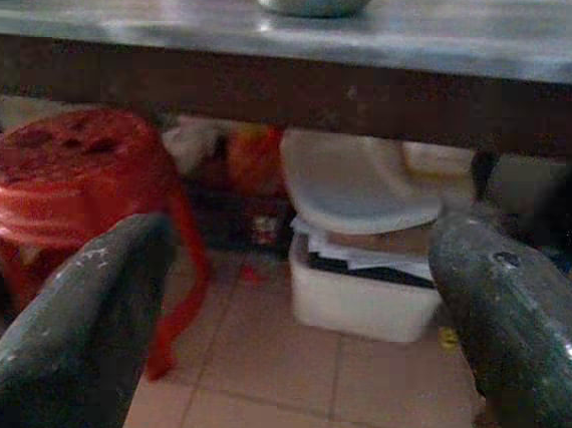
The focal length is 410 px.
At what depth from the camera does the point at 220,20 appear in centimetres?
36.3

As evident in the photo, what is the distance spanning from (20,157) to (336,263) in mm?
582

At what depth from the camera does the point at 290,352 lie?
88.2 cm

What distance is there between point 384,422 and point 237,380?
30.6 cm

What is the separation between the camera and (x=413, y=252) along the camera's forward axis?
2.513ft

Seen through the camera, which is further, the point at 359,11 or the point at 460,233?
the point at 359,11

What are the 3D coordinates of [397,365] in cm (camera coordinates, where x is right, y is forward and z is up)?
(24.1, 86.8, -32.7)

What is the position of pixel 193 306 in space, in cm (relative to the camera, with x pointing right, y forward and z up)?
(-20.8, 89.7, -20.7)

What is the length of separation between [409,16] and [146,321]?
0.403 meters

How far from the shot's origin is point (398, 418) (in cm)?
79.3

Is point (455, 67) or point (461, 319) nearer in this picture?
point (461, 319)

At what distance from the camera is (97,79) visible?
394mm

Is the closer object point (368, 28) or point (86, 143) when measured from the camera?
point (368, 28)

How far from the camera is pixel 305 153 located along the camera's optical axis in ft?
3.045

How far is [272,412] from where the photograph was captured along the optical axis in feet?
2.611

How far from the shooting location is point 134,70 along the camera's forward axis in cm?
37.5

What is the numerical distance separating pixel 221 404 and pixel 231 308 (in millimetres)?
218

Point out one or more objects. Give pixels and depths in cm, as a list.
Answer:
- red stool [75, 193]: 58.0 cm
